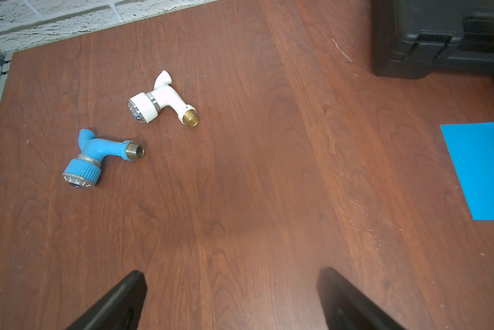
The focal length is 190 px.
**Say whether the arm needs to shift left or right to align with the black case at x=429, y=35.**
right

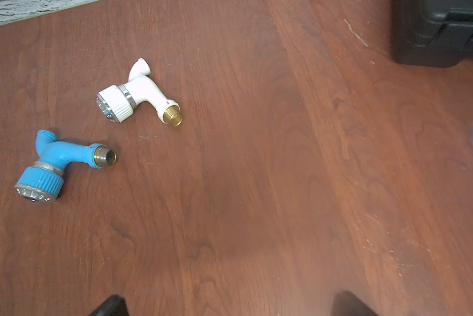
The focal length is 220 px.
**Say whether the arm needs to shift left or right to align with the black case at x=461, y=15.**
right

